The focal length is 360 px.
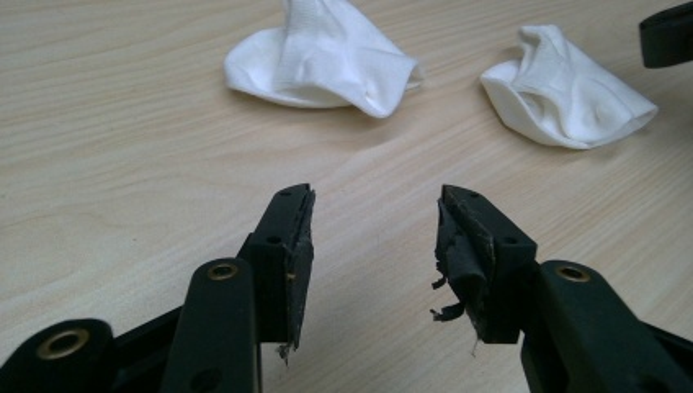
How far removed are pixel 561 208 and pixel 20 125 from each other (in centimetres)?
25.6

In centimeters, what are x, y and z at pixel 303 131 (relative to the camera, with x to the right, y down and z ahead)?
(-2.2, -3.3, 17.9)

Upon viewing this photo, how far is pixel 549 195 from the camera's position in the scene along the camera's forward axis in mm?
180

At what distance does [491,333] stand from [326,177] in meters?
0.10

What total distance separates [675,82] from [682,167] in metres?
0.10

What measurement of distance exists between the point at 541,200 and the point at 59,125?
231mm

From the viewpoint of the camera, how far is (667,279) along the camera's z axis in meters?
0.16

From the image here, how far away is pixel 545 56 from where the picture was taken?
8.45 inches

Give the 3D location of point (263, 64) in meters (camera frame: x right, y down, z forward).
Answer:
(-0.044, -0.071, 0.190)

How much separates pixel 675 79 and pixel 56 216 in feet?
1.30

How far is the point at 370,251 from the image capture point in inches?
5.81

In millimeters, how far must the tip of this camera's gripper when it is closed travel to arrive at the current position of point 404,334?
48

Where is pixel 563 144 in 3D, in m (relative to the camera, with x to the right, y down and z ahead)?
(0.121, -0.029, 0.197)

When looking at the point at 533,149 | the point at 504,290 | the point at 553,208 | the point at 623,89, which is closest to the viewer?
the point at 504,290

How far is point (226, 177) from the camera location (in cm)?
15.7

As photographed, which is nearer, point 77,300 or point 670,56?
point 77,300

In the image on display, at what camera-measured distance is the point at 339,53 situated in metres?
0.19

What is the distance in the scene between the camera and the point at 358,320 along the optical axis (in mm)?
131

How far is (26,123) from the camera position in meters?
0.16

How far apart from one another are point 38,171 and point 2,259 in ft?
0.13

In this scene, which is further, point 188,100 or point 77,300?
point 188,100

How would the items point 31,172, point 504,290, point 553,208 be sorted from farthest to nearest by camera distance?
point 553,208
point 31,172
point 504,290

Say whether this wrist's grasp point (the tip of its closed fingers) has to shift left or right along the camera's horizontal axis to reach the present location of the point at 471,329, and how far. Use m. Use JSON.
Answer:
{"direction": "right", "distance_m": 0.038}

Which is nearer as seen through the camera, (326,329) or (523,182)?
(326,329)

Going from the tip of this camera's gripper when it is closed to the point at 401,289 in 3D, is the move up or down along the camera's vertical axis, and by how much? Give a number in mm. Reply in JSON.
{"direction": "down", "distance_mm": 29}

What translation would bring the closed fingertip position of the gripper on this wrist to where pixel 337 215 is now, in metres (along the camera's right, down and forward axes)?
(-0.014, 0.001, 0.041)

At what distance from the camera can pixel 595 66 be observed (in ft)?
0.75
